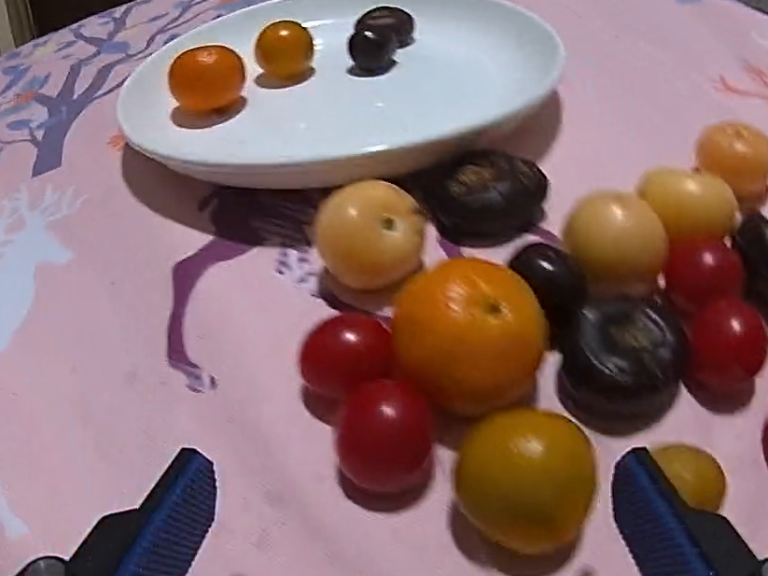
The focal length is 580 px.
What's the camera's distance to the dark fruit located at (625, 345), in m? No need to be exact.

0.17 m

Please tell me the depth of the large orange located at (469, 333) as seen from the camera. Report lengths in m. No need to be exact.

0.16 m

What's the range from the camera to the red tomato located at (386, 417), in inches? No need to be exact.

6 in

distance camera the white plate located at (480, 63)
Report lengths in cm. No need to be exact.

34 cm

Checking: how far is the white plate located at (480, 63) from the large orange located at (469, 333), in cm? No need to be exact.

24 cm

